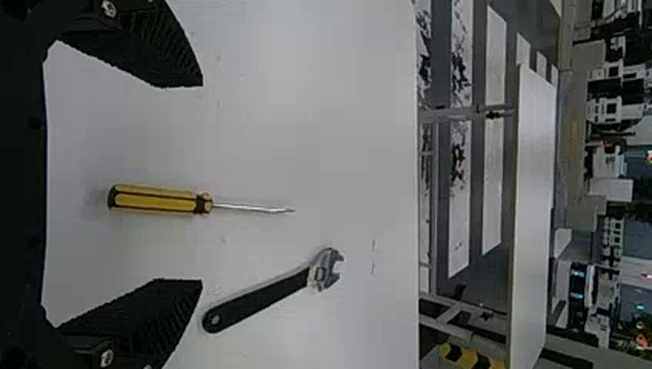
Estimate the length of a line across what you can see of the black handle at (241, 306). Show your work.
True size ≈ 13.1 cm
Edge pixels: (202, 326), (308, 273)
Size in pixels = √((308 − 202)² + (326 − 273)²) = 119 px
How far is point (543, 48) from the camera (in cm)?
428.7
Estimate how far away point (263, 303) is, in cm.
35.1
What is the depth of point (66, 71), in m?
0.23
